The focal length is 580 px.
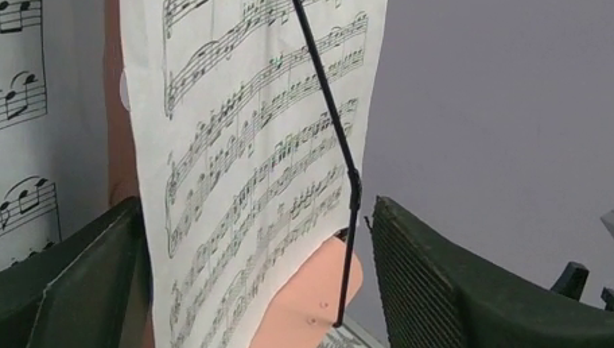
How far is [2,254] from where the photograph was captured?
0.128 meters

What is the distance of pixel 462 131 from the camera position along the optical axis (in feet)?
2.571

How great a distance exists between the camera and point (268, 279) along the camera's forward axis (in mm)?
280

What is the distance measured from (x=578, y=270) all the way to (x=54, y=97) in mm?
441

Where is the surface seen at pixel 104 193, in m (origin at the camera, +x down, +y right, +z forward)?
(0.005, -0.054, 0.153)

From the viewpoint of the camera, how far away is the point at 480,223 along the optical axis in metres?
0.815

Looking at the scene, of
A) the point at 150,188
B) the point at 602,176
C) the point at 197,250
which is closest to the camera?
the point at 150,188

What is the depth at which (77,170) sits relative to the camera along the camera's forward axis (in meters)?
0.140

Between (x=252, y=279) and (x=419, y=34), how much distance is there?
1.921 feet

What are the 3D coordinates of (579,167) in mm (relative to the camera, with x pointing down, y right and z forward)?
(-9, 327, 717)

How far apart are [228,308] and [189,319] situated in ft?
0.118

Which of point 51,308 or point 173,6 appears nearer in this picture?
point 51,308

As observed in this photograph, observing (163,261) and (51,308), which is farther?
(163,261)

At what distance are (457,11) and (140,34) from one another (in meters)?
0.680

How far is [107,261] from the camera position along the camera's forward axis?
4.01 inches

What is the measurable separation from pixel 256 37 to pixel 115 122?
6.9 centimetres

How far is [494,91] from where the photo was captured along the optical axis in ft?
2.426

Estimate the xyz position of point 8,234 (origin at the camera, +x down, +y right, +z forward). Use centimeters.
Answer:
(1.4, -6.8, 12.8)

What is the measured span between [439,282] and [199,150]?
0.105 meters

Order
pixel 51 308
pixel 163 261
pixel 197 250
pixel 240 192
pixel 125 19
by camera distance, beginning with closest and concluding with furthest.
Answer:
pixel 51 308 → pixel 125 19 → pixel 163 261 → pixel 197 250 → pixel 240 192

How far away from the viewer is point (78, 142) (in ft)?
0.452

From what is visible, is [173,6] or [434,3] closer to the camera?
[173,6]

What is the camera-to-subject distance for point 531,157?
744 mm
